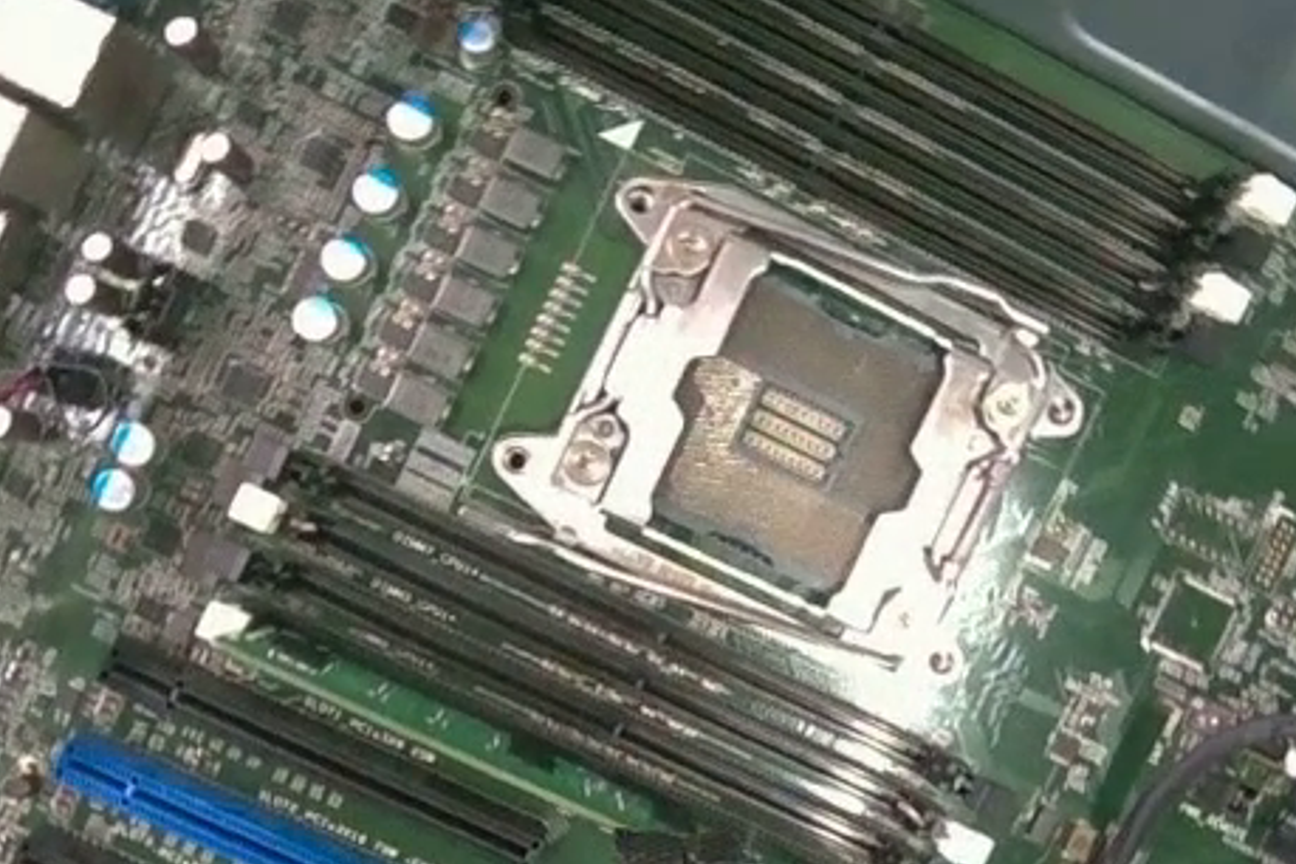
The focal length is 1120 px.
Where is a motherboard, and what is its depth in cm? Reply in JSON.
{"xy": [642, 379], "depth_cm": 21.1}
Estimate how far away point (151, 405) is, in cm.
21.4
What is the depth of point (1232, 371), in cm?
22.7
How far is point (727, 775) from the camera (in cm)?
22.1
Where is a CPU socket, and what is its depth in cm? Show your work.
Pixel: (786, 444)
Edge pixels: (718, 610), (857, 252)
Size in pixels = sqrt((857 - 718)^2 + (610 - 252)^2) = 384 px
Physical size: about 7.6 cm
Distance from the camera = focal length * physical size / size in pixels = 1120 * 7.6 / 384 = 22.2 cm
